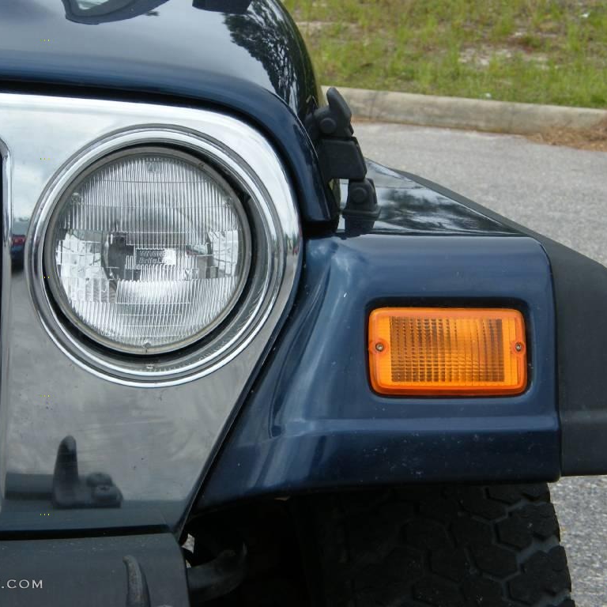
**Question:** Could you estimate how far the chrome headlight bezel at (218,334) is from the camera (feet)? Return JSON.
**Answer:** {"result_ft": 4.5}

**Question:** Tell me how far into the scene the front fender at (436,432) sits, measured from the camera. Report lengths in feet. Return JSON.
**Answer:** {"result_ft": 4.5}

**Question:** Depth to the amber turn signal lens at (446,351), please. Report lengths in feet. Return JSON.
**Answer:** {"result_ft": 4.5}

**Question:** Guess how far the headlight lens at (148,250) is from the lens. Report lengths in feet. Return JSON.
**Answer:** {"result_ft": 4.5}

